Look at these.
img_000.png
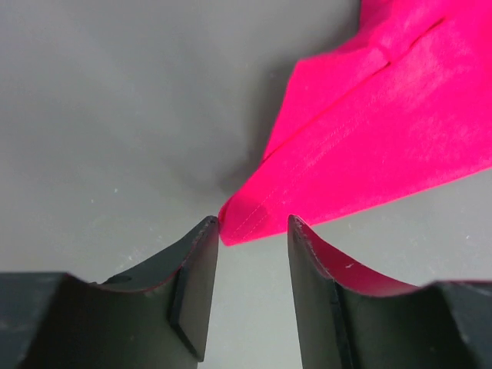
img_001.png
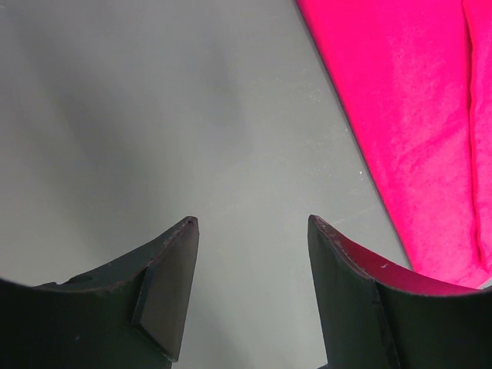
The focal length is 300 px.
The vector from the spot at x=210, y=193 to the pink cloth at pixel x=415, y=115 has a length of 0.20 m.
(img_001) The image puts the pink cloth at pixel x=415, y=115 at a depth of 0.27 m.
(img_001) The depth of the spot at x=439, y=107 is 0.27 m.
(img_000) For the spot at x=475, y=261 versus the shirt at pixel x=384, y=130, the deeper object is the spot at x=475, y=261.
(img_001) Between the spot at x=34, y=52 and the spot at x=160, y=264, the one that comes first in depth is the spot at x=160, y=264.
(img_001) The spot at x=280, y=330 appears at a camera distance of 0.33 m.
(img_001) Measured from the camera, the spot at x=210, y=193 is 0.26 m away.
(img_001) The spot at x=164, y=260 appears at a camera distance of 0.10 m.
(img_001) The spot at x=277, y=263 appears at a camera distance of 0.30 m.
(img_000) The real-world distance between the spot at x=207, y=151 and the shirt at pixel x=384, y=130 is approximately 0.10 m.
